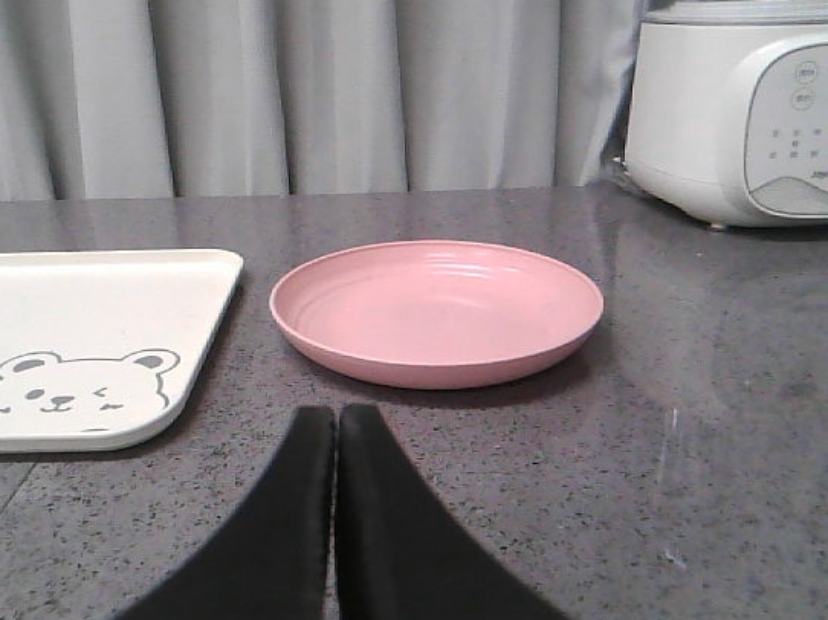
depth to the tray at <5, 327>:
19.6 in
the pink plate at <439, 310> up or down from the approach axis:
down
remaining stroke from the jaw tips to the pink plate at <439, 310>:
13.7 in
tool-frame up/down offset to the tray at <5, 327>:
down: 5.5 in
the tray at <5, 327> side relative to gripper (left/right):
left
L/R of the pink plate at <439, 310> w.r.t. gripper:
right
